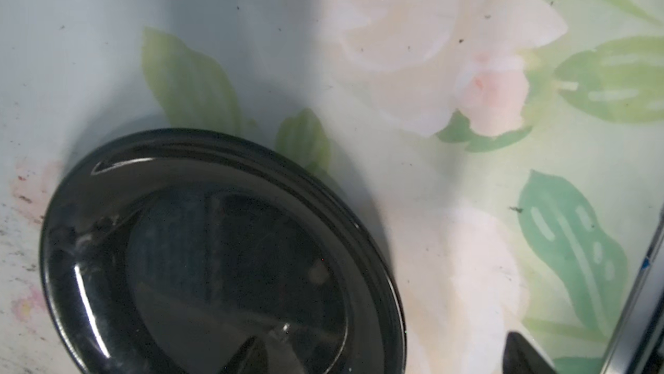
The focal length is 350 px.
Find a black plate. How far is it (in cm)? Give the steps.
Pixel: (201, 247)
Endpoints: (41, 269), (400, 307)
Size in the image = sqrt((400 - 41)^2 + (307 - 269)^2) = 361 px
Real size ≈ 15.0 cm
Depth = focal length * real size / size in the image = 350 * 15.0 / 361 = 14.5 cm
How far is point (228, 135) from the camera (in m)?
0.134
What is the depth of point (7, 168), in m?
0.154
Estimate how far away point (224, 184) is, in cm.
13.0
